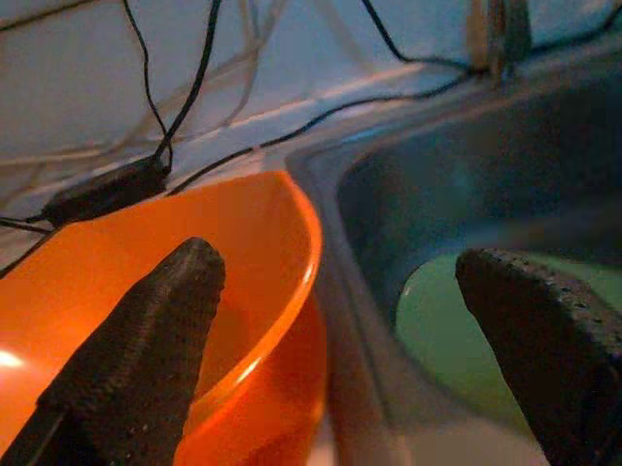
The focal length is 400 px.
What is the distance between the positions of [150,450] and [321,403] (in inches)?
4.14

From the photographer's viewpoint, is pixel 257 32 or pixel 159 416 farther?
pixel 257 32

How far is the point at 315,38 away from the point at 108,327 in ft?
1.43

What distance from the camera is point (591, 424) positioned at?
0.06 metres

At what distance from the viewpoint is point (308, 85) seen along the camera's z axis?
1.492 feet

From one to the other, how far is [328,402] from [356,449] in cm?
2.3

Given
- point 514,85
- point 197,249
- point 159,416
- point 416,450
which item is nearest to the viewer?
point 159,416

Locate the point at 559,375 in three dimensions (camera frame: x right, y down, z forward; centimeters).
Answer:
(4.2, 2.5, 6.8)

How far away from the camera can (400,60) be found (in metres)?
0.45

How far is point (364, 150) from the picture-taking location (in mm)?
379

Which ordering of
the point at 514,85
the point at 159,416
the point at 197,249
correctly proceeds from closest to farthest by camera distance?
the point at 159,416 < the point at 197,249 < the point at 514,85

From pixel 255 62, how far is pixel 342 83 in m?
0.10

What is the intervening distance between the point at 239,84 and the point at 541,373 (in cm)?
44.0

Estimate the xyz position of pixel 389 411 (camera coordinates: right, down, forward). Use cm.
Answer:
(2.8, 6.8, 14.8)

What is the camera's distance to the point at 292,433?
155 mm

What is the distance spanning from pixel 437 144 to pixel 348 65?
143 mm

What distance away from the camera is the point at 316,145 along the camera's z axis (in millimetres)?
401

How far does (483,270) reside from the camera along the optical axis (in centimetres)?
9.3

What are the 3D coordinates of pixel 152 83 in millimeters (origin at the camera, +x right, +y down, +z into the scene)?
(-176, -163, 423)

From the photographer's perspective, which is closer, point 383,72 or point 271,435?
point 271,435

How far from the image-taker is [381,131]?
0.40 metres

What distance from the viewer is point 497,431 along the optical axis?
5.22 inches

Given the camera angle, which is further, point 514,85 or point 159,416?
point 514,85
